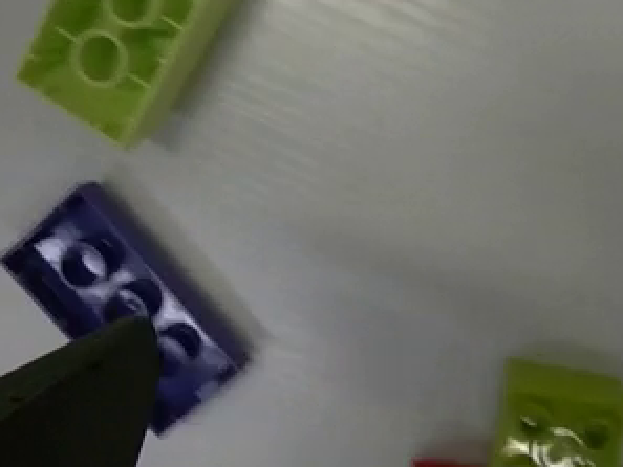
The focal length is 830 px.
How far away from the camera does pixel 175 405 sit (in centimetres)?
23.0

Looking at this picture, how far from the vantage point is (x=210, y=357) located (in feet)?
0.74

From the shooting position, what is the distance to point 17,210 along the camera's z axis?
0.24 metres

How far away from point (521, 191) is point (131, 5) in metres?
0.11

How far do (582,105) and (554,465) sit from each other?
3.56 inches

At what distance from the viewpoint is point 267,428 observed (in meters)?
0.23

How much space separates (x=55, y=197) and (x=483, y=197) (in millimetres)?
115

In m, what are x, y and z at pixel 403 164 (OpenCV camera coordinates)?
(0.024, -0.018, 0.212)

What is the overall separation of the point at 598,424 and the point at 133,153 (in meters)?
0.14

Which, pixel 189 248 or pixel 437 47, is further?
pixel 189 248

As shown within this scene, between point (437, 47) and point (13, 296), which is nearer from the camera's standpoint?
point (437, 47)

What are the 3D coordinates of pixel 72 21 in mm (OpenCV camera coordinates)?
(-56, -50, 204)

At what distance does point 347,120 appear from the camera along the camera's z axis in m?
0.21

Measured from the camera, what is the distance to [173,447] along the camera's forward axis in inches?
9.53

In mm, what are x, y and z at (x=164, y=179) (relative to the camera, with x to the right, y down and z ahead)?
(-38, -14, 226)

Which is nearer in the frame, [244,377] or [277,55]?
[277,55]

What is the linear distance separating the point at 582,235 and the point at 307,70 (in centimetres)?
8.2

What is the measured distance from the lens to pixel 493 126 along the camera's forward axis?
8.07 inches

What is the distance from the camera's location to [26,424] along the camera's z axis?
10.8 centimetres

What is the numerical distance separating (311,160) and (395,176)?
0.073 feet

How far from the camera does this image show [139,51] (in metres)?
0.20
